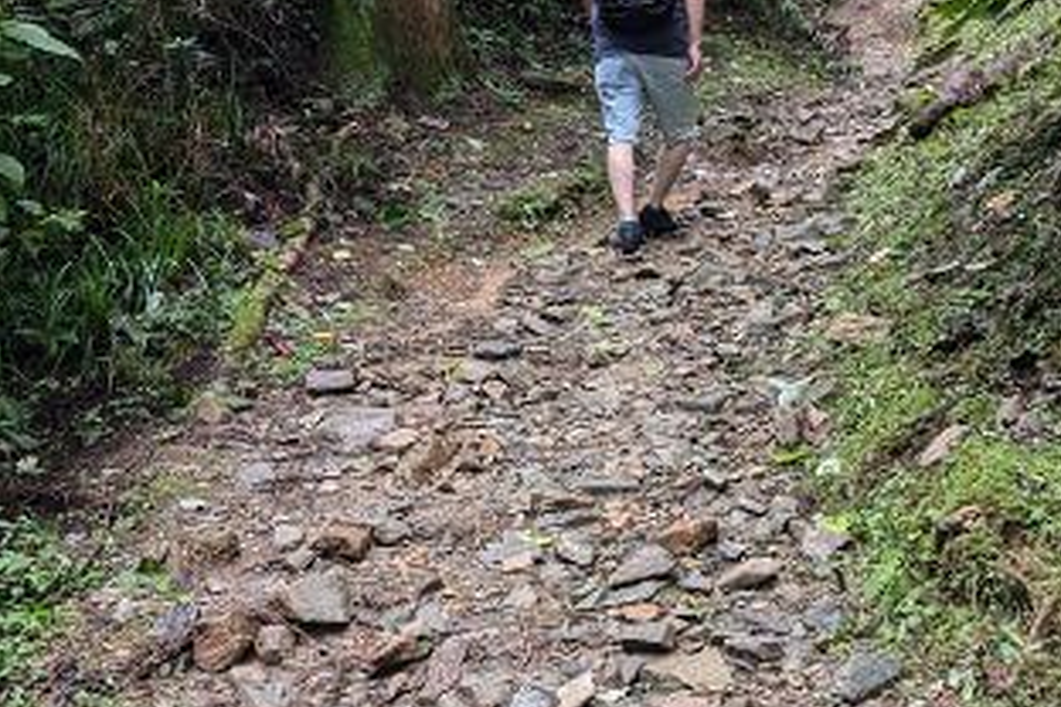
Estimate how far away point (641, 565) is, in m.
4.062
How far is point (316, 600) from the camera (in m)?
4.055
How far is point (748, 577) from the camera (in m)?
3.928
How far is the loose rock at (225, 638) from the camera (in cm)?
386.5
